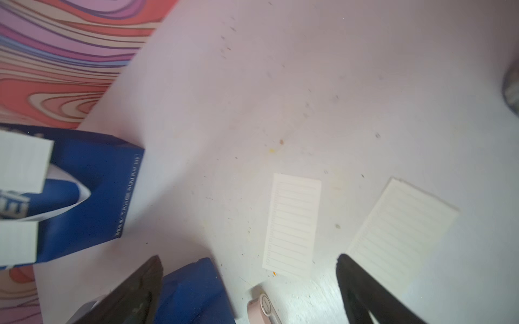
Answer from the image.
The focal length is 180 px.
Can you estimate how wide the white lined receipt at (x=296, y=192) actually is? Reply in plain English. Maybe 7.2cm.
